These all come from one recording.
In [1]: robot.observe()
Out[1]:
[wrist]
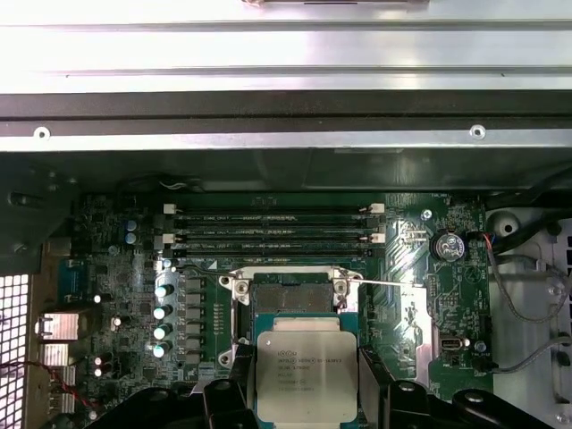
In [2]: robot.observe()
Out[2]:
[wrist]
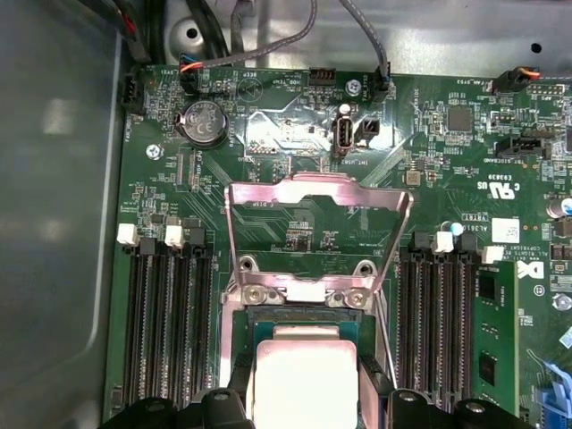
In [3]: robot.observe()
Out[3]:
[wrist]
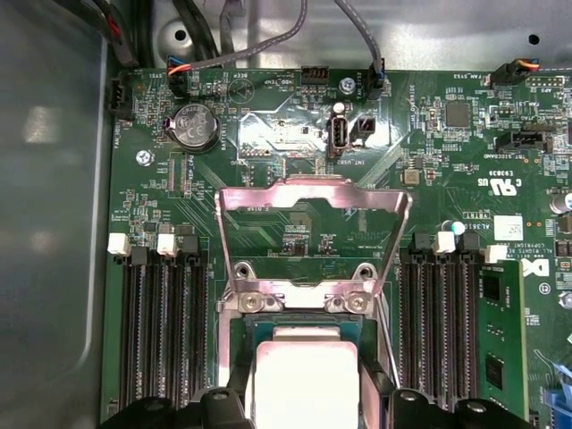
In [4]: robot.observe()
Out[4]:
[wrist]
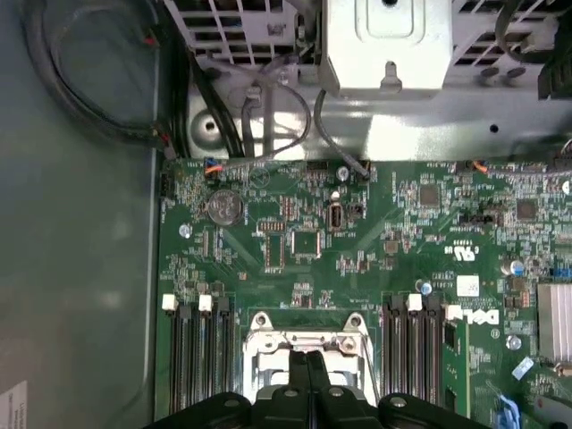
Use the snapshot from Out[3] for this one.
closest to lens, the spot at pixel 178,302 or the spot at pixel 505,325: spot at pixel 505,325
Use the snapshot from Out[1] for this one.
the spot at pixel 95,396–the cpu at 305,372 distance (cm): 18.1
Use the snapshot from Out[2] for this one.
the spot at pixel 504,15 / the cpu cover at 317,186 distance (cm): 16.6
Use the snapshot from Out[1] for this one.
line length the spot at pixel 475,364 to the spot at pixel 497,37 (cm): 25.6
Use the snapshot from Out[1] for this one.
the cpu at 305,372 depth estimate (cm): 14.7
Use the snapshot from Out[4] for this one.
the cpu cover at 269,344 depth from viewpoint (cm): 20.2
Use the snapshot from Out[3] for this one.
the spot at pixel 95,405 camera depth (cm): 15.5
